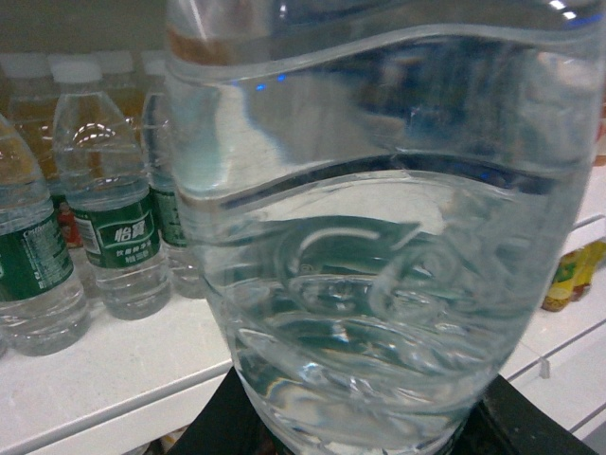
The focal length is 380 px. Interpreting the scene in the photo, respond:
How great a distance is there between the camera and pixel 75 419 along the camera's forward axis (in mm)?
265

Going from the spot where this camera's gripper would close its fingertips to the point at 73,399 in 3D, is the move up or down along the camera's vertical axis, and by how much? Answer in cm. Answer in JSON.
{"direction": "down", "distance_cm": 10.1}

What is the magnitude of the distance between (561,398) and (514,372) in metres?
0.10

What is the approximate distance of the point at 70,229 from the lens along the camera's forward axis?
0.33m

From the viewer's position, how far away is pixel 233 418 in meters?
0.07

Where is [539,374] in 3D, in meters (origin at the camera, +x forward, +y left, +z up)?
(0.683, -0.416, -0.256)

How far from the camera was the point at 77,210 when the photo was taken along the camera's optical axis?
11.78 inches

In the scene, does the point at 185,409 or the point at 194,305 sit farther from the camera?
the point at 194,305

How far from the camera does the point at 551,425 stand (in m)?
0.06

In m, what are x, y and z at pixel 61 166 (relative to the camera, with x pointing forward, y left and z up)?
(0.286, 0.189, 0.051)

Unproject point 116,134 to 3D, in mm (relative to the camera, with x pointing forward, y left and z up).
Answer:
(292, 150, 78)

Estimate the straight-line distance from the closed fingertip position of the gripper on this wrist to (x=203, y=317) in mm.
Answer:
289

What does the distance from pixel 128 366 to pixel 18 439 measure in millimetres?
78

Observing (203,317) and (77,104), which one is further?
(203,317)

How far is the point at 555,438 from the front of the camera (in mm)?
61

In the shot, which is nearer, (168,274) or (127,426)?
(127,426)

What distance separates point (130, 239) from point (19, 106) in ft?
0.47

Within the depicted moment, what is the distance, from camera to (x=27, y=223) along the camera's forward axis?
0.894 ft

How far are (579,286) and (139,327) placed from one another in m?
0.85

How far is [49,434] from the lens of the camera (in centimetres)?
25.6

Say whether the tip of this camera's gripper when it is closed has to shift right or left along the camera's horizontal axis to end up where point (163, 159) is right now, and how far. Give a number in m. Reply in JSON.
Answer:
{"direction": "left", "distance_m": 0.129}

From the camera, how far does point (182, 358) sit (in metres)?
0.32

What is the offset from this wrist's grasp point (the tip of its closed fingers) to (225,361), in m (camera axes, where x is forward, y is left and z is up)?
(0.210, 0.078, -0.082)

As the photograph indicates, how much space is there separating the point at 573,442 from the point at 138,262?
0.33 metres

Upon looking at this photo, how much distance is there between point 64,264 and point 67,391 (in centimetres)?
9.8
